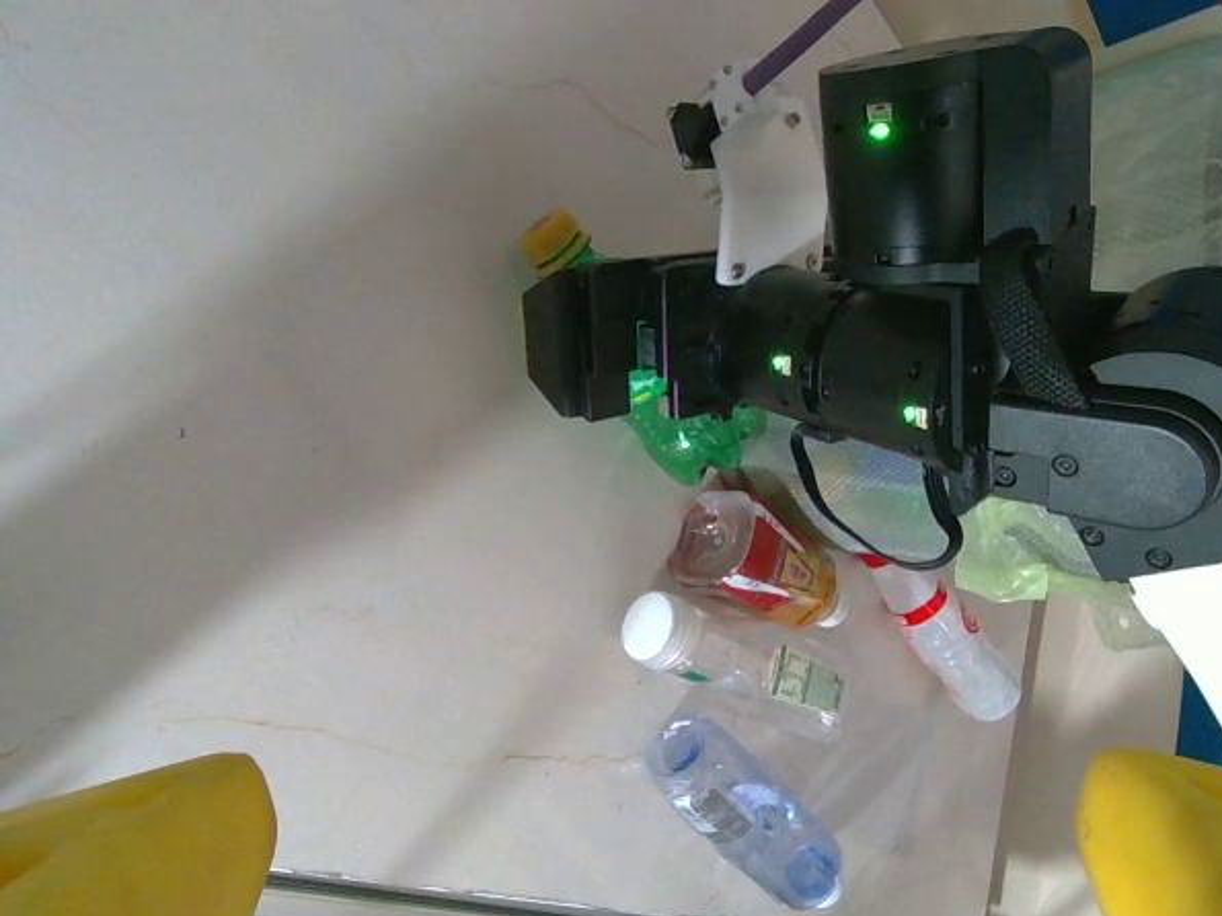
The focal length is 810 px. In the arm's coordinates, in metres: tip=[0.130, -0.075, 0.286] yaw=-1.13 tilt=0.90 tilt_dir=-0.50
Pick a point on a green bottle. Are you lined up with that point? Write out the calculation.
Green bottle: at (691, 446)
Going straight down, the gripper lands at: (128, 614)
Gap right in the image ≈ 0.249 m
Gap up in the image ≈ 0.069 m
Image right, in the arm's axes = (cos(yaw), sin(yaw)) = (cos(-1.13), sin(-1.13)) = (0.427, -0.904)
Image up, in the arm's axes = (-sin(yaw), cos(yaw)) = (0.904, 0.427)
Move = gap right × image right + gap up × image up = 0.249 × (0.427, -0.904) + 0.069 × (0.904, 0.427) = (0.169, -0.196) m
Target = tip + move = (0.130, -0.075) + (0.169, -0.196) = (0.299, -0.271) m
Length of the move = √(0.169² + (-0.196)²) = 0.259 m
Lined up (within 0.02 m)? 0.259 ≥ 0.02, so no
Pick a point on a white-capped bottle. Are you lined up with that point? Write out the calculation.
White-capped bottle: at (769, 666)
Going straight down, the gripper lands at: (128, 614)
Gap right in the image ≈ 0.296 m
Gap up in the image ≈ -0.054 m
Image right, in the arm's axes = (cos(yaw), sin(yaw)) = (cos(-1.13), sin(-1.13)) = (0.427, -0.904)
Image up, in the arm's axes = (-sin(yaw), cos(yaw)) = (0.904, 0.427)
Move = gap right × image right + gap up × image up = 0.296 × (0.427, -0.904) + (-0.054) × (0.904, 0.427) = (0.078, -0.291) m
Target = tip + move = (0.130, -0.075) + (0.078, -0.291) = (0.208, -0.366) m
Length of the move = √(0.078² + (-0.291)²) = 0.301 m
Lined up (within 0.02 m)? 0.301 ≥ 0.02, so no
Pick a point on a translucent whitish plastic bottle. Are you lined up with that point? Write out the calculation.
Translucent whitish plastic bottle: at (713, 781)
Going straight down, the gripper lands at: (128, 614)
Gap right in the image ≈ 0.259 m
Gap up in the image ≈ -0.110 m
Image right, in the arm's axes = (cos(yaw), sin(yaw)) = (cos(-1.13), sin(-1.13)) = (0.427, -0.904)
Image up, in the arm's axes = (-sin(yaw), cos(yaw)) = (0.904, 0.427)
Move = gap right × image right + gap up × image up = 0.259 × (0.427, -0.904) + (-0.110) × (0.904, 0.427) = (0.011, -0.281) m
Target = tip + move = (0.130, -0.075) + (0.011, -0.281) = (0.141, -0.356) m
Length of the move = √(0.011² + (-0.281)²) = 0.281 m
Lined up (within 0.02 m)? 0.281 ≥ 0.02, so no
